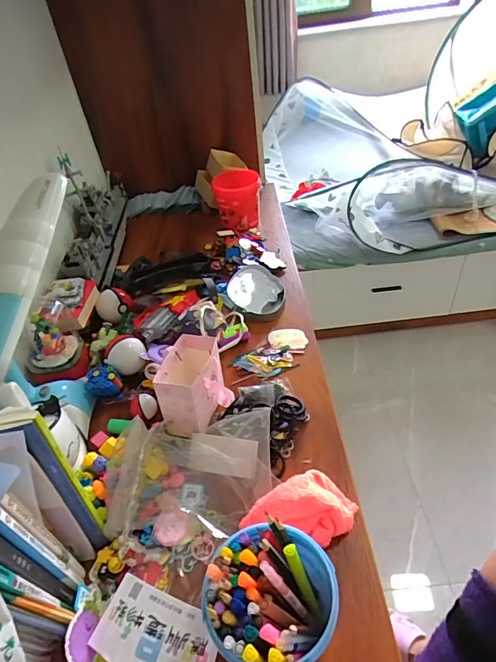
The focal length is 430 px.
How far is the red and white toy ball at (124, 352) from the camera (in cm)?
79.6
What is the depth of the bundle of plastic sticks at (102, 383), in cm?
76.5
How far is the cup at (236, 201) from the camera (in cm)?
120.1
